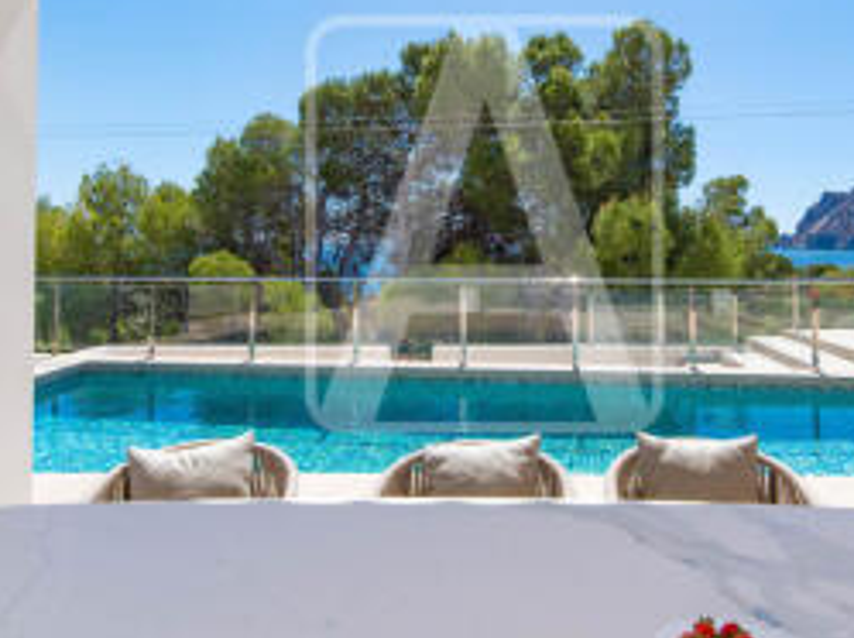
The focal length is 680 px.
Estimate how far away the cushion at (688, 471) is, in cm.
190.2
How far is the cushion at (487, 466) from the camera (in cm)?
190.2
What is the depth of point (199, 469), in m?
1.83
